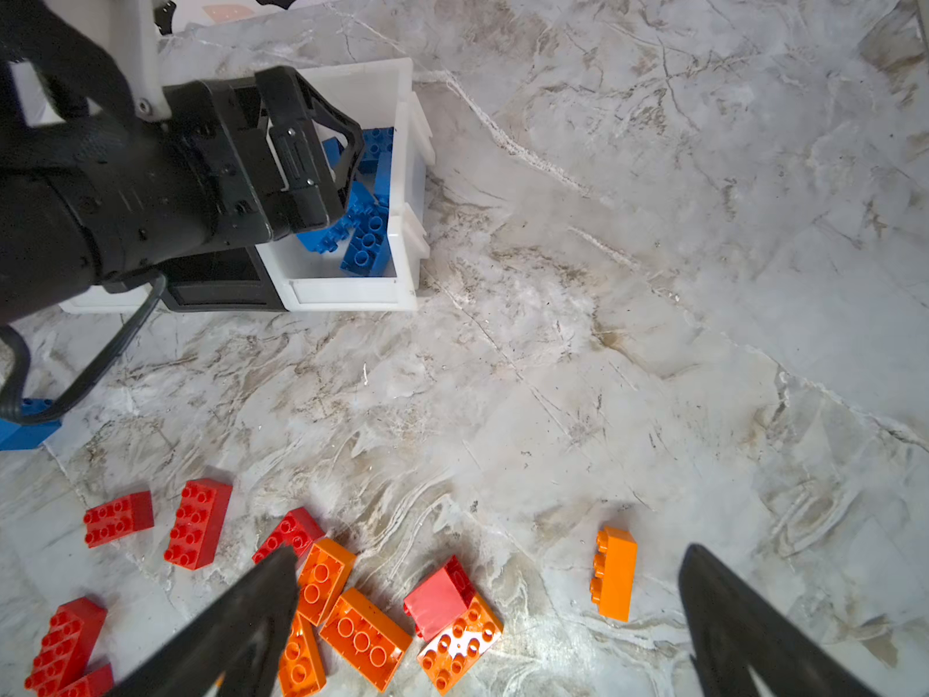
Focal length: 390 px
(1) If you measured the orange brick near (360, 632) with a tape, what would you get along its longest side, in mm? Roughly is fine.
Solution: 66 mm
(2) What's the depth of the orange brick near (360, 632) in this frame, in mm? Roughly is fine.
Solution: 298 mm
